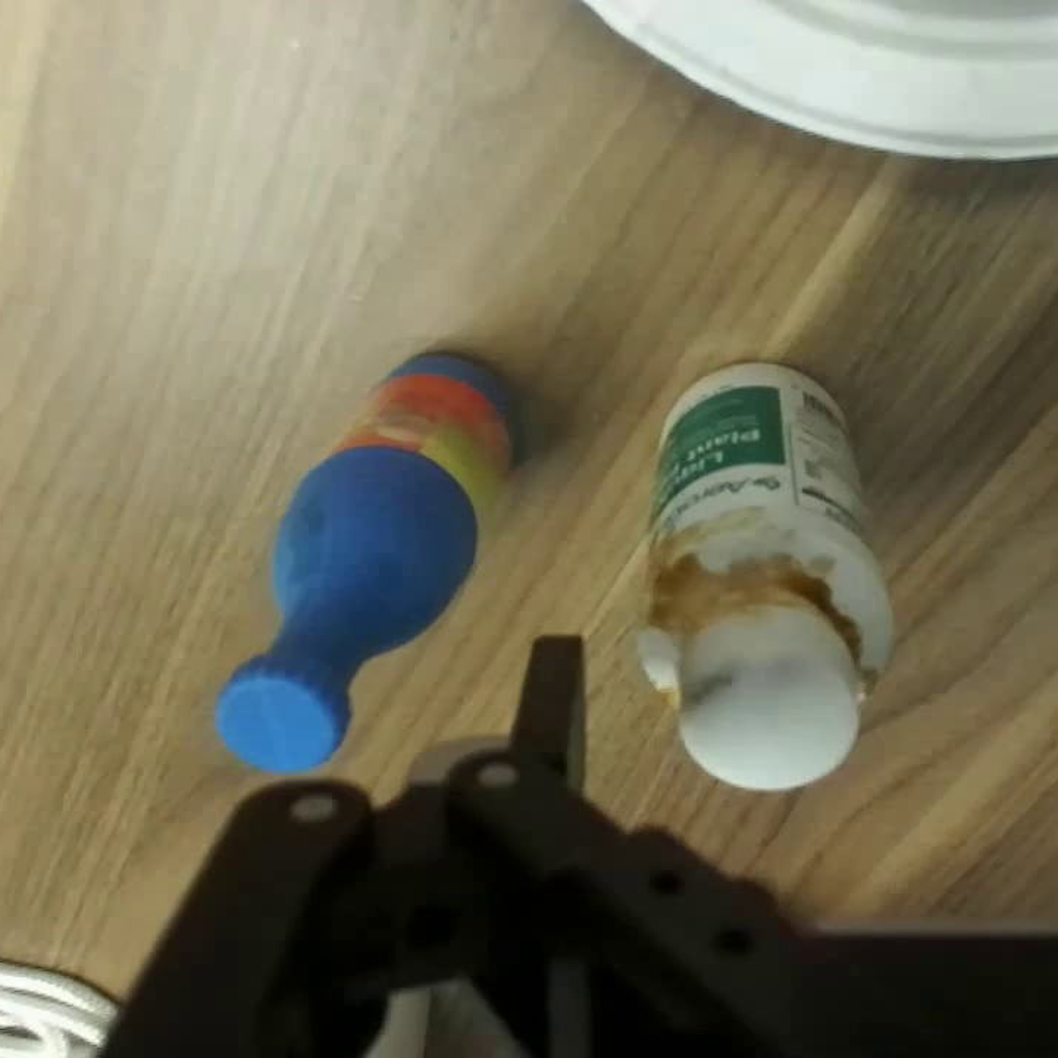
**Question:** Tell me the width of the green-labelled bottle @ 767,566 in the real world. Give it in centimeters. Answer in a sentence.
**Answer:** From the image, the width of the green-labelled bottle @ 767,566 is estimated at 3.9 centimeters.

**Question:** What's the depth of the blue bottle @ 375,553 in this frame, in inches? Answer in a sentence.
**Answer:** The blue bottle @ 375,553 lies at roughly 6.7 inches from the camera.

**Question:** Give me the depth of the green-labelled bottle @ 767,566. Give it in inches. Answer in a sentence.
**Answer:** The camera sees the green-labelled bottle @ 767,566 at a depth of 6.5 inches.

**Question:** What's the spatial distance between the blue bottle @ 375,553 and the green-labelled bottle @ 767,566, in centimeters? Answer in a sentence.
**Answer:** distance from the blue bottle @ 375,553 to the green-labelled bottle @ 767,566 is roughly 6.2 centimeters

